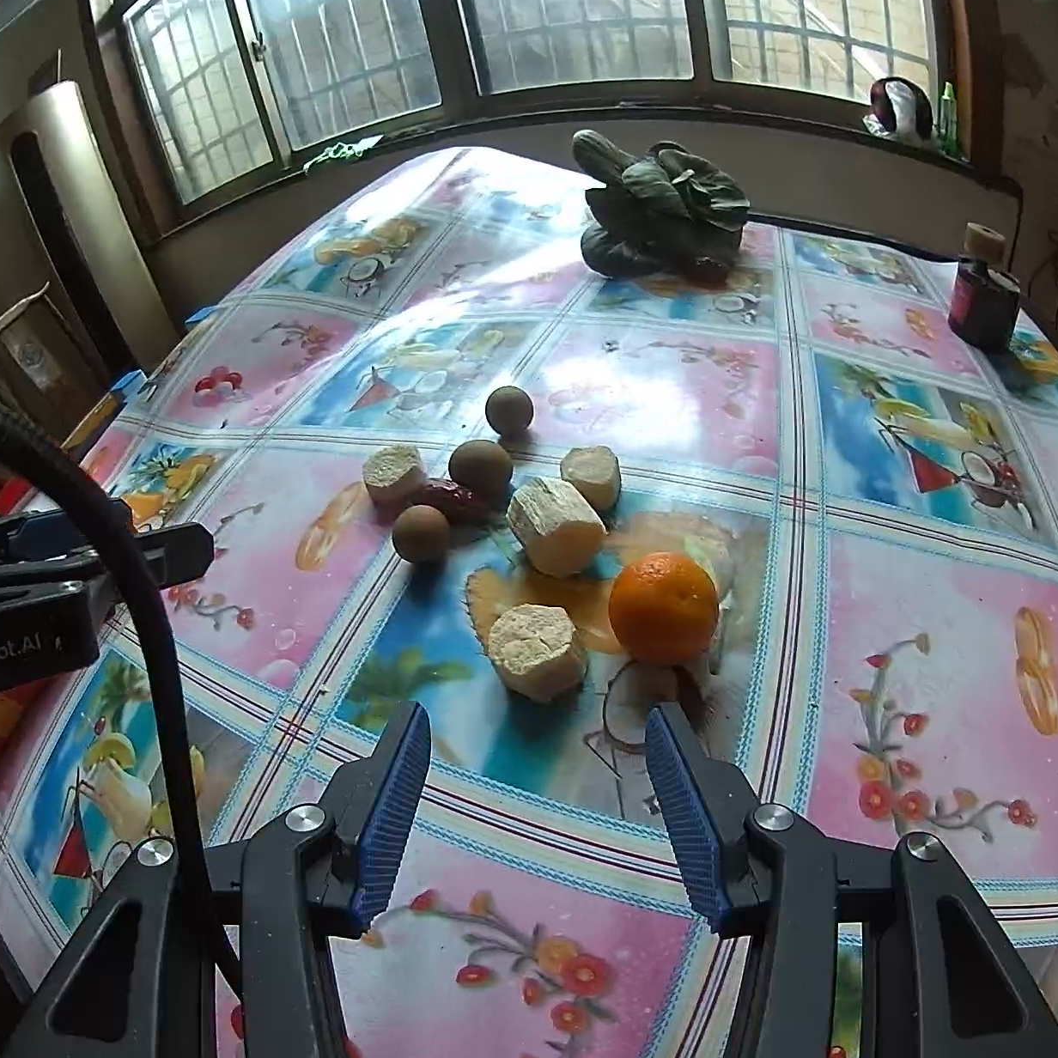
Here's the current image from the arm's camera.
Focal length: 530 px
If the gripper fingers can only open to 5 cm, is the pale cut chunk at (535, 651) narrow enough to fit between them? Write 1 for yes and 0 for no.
1
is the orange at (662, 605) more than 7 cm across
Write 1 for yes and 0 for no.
0
